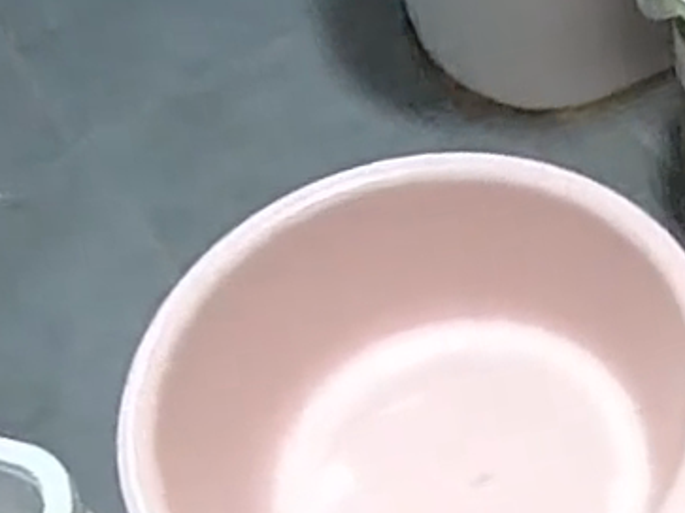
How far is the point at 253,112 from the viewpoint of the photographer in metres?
1.184

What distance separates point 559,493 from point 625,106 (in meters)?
0.384

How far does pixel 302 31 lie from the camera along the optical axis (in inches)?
47.46

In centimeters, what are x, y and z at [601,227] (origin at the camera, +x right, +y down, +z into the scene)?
(18.1, -2.2, 81.6)

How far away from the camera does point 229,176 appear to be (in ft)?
3.808

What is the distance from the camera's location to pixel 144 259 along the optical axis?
3.721 ft

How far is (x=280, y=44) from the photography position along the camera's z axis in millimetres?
1211

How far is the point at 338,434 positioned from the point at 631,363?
218mm

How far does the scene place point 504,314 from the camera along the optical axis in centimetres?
86.1

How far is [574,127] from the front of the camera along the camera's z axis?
1076mm

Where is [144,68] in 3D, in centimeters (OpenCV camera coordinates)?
(-18.7, -18.3, 124.3)

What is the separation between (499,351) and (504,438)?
0.217 ft

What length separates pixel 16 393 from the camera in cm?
107.8

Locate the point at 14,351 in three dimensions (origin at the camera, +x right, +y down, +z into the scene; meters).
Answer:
(-0.277, 0.085, 1.105)

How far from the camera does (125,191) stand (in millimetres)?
1176

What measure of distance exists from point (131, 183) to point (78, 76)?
0.145 meters
